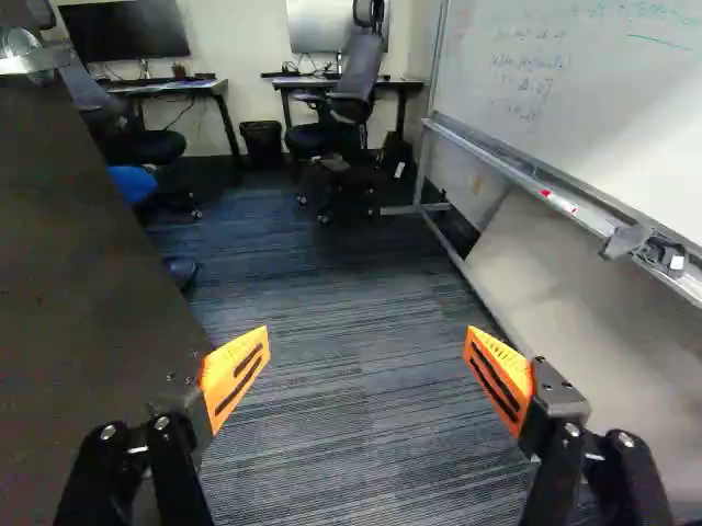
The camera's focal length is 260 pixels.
farther from camera: the dark bin at (x=263, y=143) or the whiteboard at (x=625, y=121)?
(a) the whiteboard
(b) the dark bin

(b)

How far is the grey chair at (x=357, y=82) from where the picture was taken?
(a) 161.1 cm
(b) 54.2 cm
(c) 112.1 cm
(d) 77.9 cm

(a)

What distance is the red-marked pen at (x=558, y=201) from the camera at?
(a) 21.6 cm
(b) 39.6 cm
(c) 72.8 cm
(d) 133.7 cm

(c)

How long would a straight line from the point at (x=606, y=218) to the red-marked pen at (x=558, y=201) be?
(a) 12.7 cm
(b) 22.1 cm

(a)

